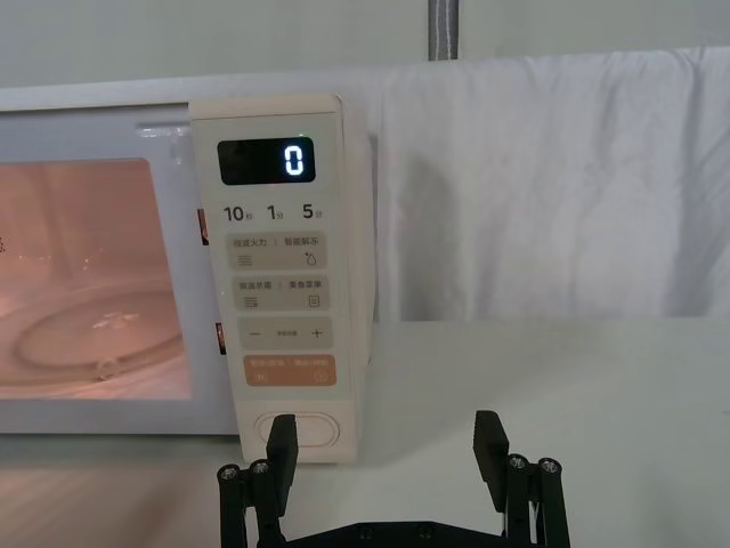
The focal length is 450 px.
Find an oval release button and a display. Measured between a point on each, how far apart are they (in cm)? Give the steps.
Oval release button: pixel (317, 430), depth ≈ 30.5 cm
Display: pixel (254, 160), depth ≈ 24.4 cm
Difference across the image ≈ 17.1 cm
Depth difference = 30.5 - 24.4 = 6.1 cm
Distance = √(difference across the image² + depth difference²) = √(17.1² + 6.1²) = 18.2 cm
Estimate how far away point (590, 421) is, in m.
0.368
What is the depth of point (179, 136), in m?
0.243
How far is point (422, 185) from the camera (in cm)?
58.4
